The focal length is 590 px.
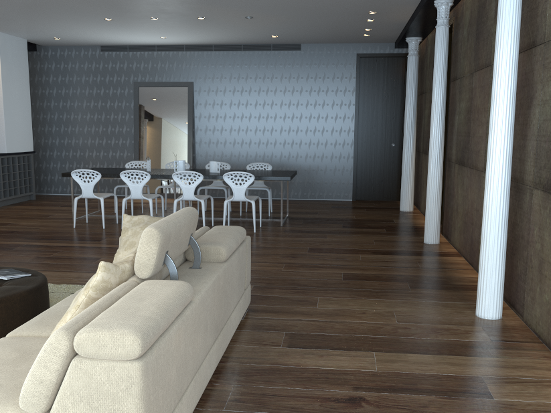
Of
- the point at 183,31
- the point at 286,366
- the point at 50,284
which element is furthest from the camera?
the point at 183,31

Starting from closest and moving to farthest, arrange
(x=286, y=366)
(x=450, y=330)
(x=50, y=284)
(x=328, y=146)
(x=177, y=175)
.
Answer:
(x=286, y=366) → (x=450, y=330) → (x=50, y=284) → (x=177, y=175) → (x=328, y=146)

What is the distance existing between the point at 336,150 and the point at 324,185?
2.40ft

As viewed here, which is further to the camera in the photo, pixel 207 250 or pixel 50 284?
pixel 50 284

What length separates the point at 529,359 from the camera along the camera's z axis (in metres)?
3.67

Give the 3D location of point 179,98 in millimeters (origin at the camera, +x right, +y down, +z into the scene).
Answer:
(-1905, -2140, 11805)

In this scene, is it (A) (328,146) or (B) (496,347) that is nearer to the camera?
(B) (496,347)

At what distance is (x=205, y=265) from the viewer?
3.58 m

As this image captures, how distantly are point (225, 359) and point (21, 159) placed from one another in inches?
348

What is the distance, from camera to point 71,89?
12.1 m

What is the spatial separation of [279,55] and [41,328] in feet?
30.5

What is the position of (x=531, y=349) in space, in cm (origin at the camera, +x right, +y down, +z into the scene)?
(167, 93, 385)

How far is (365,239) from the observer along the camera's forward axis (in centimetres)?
765

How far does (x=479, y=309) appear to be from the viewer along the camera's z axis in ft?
14.7

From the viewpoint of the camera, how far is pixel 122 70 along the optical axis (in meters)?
11.9

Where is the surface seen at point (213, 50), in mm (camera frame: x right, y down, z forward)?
(-1197, -3029, 11647)

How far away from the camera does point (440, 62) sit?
23.2 feet

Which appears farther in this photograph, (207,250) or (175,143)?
(175,143)

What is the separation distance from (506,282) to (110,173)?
5998 mm

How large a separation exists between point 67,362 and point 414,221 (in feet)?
25.0

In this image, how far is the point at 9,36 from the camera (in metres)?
10.5

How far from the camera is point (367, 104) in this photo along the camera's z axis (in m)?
11.6

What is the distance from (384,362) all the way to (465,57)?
14.5 feet
